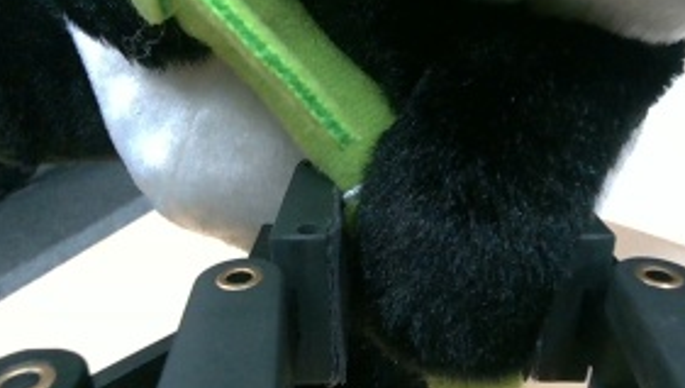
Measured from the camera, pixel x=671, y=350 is 0.06 meters away.
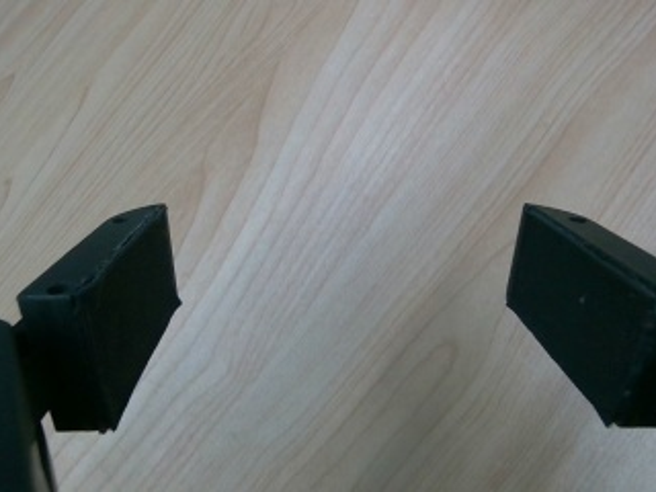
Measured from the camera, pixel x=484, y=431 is 0.14 meters away.
